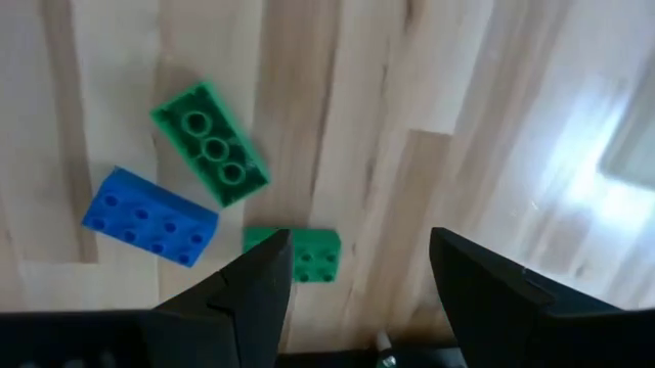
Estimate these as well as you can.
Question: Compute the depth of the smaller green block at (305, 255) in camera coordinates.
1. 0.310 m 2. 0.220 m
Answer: 2

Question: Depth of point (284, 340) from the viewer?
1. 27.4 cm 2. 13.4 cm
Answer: 1

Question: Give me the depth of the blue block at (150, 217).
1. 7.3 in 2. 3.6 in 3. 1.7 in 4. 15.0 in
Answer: 1

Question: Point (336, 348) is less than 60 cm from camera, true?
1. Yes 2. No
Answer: 1

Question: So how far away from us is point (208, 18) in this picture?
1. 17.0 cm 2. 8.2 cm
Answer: 1

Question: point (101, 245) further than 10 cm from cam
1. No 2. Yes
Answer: 2

